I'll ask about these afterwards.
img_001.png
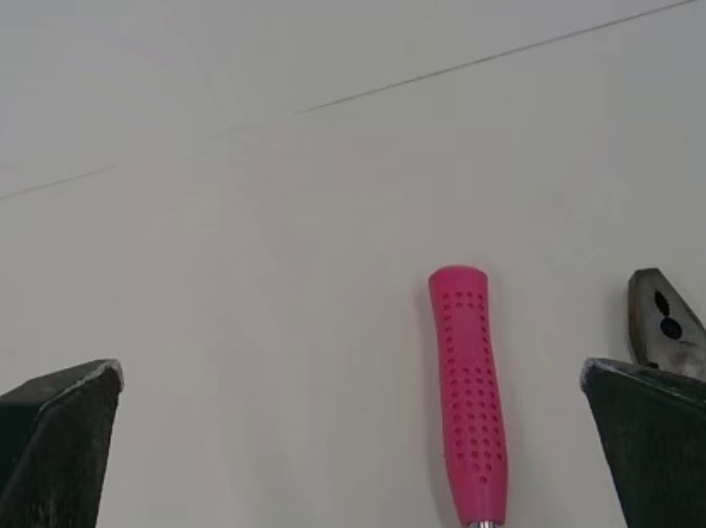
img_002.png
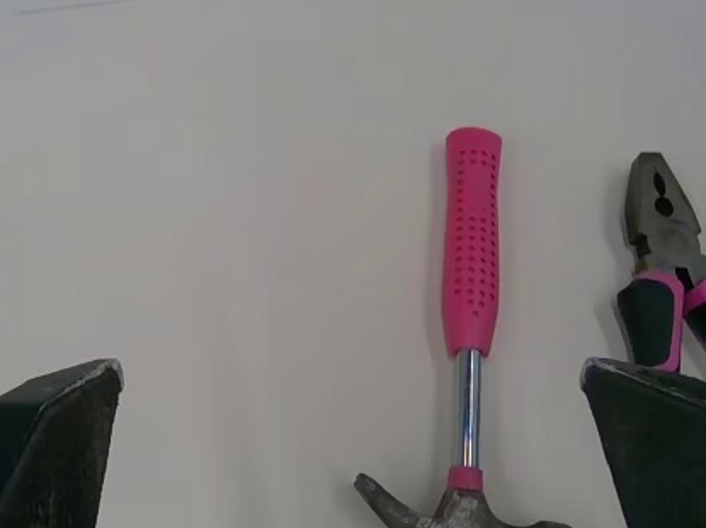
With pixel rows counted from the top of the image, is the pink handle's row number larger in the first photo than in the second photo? yes
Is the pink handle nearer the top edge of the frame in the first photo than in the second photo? no
